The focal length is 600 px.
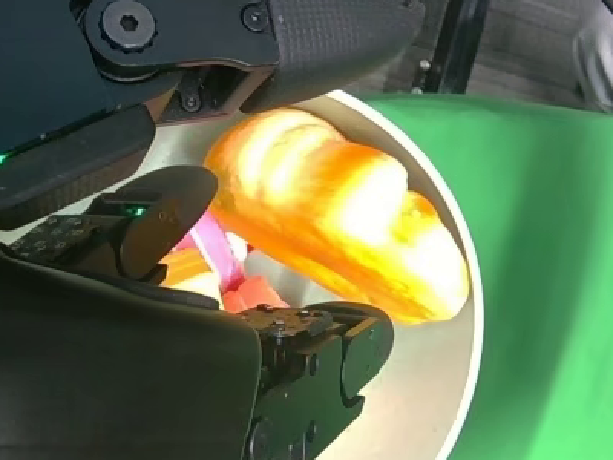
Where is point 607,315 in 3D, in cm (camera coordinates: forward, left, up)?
(37.3, -18.2, -5.1)

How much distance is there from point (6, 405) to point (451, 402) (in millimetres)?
209

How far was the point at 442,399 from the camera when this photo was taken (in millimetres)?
251

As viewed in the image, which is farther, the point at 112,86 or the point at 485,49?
the point at 485,49

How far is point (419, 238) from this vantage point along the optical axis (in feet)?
0.643

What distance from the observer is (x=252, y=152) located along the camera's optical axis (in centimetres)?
20.2

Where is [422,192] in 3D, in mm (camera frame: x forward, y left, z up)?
(224, -43, 14)

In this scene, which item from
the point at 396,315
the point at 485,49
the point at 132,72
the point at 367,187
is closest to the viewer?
the point at 132,72

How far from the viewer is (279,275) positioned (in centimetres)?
30.1

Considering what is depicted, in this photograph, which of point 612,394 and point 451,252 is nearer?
point 451,252

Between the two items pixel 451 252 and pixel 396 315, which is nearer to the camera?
pixel 451 252

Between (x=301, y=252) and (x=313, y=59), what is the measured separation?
0.115 meters

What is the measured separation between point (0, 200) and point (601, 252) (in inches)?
13.93

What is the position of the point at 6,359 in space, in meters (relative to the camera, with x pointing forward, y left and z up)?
(0.069, 0.035, -0.015)

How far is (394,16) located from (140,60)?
0.057 meters

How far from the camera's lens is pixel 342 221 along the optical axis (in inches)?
7.40

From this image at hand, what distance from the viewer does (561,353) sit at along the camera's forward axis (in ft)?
1.214

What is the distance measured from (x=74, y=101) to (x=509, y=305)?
0.310 m

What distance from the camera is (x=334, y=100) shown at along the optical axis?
21.3 cm

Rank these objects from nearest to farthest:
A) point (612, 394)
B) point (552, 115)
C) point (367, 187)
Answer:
1. point (367, 187)
2. point (552, 115)
3. point (612, 394)

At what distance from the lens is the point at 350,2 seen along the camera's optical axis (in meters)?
0.118

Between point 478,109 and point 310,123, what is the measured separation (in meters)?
0.148

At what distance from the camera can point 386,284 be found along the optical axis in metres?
0.203
